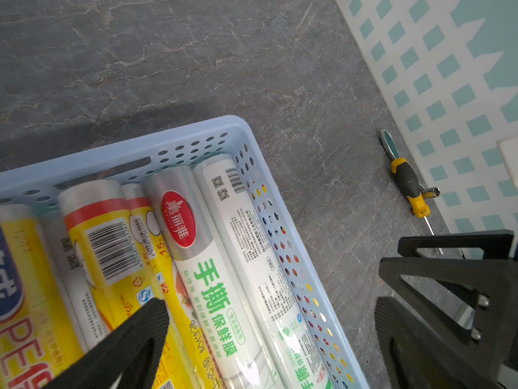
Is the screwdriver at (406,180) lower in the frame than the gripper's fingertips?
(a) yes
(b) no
b
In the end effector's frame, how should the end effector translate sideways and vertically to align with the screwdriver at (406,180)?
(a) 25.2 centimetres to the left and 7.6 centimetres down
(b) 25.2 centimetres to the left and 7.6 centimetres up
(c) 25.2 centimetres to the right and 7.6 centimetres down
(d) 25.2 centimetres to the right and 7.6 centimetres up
c
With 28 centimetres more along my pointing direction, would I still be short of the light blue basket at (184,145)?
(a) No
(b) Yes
a
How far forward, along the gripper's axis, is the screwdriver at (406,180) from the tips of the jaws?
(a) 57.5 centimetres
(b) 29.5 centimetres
b
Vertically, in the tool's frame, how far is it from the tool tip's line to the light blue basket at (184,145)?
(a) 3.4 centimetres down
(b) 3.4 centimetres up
b
